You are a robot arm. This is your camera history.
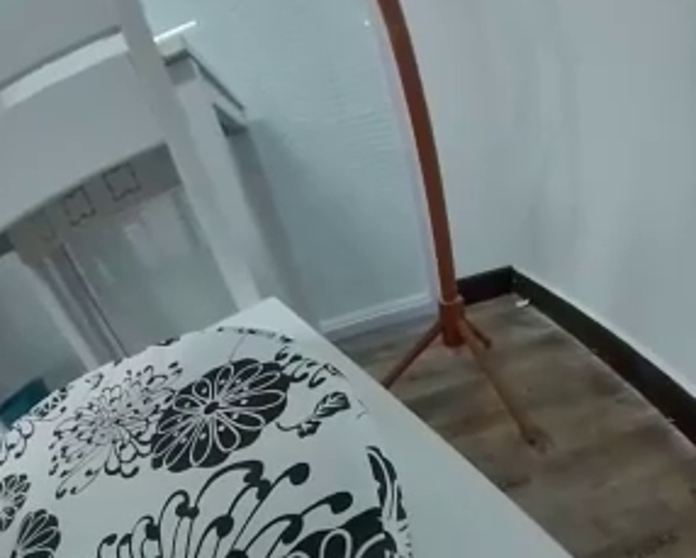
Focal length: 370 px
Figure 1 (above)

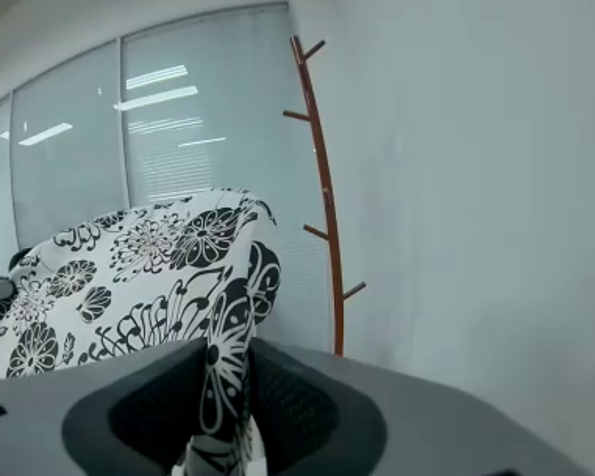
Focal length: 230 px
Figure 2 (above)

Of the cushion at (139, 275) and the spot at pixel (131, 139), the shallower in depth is the cushion at (139, 275).
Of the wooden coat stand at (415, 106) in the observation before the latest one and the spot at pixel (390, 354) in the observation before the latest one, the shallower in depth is the wooden coat stand at (415, 106) in the observation before the latest one.
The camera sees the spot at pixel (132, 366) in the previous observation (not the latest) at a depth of 20.8 centimetres.
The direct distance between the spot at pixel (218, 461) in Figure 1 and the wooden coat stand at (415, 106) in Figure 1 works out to 62.9 centimetres.
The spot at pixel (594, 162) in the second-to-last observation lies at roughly 71.4 centimetres from the camera.
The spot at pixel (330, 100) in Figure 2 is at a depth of 127.9 centimetres.
